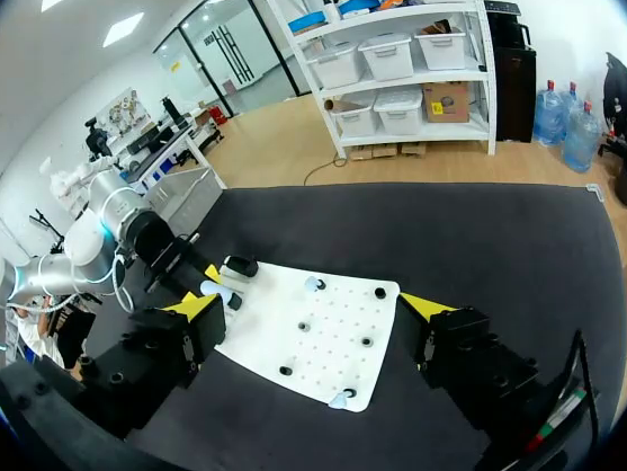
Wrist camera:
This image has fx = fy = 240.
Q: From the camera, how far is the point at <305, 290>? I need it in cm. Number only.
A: 31.6
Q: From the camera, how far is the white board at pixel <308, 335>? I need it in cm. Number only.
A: 27.3
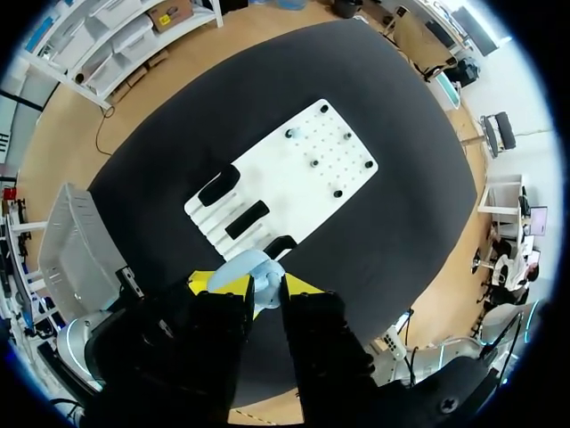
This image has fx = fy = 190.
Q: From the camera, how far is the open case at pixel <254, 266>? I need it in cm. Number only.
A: 11.2
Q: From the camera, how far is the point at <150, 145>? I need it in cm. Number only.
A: 27.0
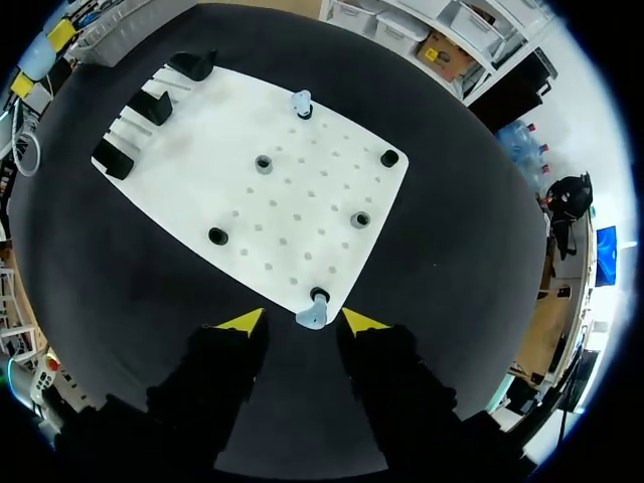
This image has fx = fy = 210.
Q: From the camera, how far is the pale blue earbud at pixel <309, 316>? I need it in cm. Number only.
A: 11.4
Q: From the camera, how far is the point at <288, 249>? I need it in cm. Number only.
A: 14.7
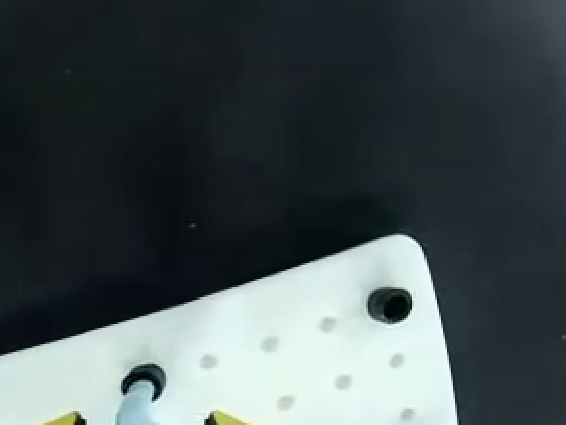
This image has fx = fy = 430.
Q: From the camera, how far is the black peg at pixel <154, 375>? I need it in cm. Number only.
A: 11.5
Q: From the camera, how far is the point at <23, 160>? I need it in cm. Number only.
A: 13.6
